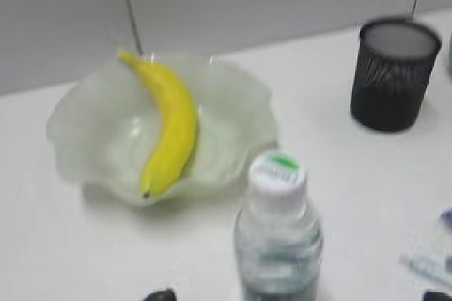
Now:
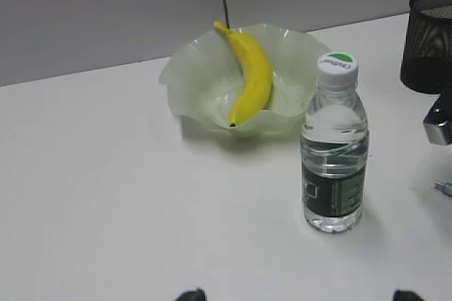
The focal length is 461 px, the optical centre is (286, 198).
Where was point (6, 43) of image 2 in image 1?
out of view
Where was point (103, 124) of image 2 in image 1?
out of view
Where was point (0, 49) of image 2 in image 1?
out of view
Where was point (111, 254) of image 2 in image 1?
out of view
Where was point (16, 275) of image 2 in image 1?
out of view
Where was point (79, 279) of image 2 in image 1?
out of view
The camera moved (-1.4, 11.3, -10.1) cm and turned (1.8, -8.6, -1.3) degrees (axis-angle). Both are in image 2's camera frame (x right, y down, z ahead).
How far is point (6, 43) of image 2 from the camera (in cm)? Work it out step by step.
In image 1: out of view, so can't triangulate
Depth by eye ≈ 61.7 cm
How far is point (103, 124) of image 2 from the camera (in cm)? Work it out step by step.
In image 1: out of view, so can't triangulate
Depth by eye ≈ 58.7 cm
